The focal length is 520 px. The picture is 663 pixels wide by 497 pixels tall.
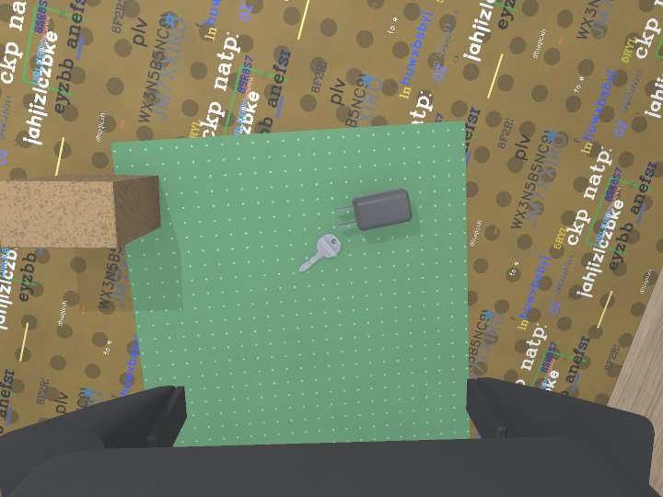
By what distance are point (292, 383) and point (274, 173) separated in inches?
7.07

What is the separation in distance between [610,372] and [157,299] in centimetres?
39.8

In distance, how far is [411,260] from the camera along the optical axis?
1.415 ft

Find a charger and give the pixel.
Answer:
(380, 209)

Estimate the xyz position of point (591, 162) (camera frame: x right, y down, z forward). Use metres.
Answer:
(0.213, -0.071, 0.425)

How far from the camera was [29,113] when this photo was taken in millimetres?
399

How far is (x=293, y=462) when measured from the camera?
8.3cm

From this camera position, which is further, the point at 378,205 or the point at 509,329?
the point at 509,329

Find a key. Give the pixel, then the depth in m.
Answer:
(323, 249), 0.423 m

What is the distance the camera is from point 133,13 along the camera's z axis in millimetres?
389

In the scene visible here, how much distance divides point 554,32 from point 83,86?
36.8cm

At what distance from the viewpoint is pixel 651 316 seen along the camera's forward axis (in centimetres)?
141.4

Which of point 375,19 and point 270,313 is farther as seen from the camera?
point 270,313

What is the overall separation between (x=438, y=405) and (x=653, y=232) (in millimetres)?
234

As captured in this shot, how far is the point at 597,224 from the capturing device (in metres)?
0.434

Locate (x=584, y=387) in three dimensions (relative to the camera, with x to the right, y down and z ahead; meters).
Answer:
(0.225, 0.124, 0.461)

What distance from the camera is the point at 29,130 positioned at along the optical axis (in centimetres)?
40.1

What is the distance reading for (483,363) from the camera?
1.484 ft

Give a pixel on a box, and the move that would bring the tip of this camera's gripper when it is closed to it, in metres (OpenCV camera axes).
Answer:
[77, 211], offset (-0.153, -0.065, 0.169)
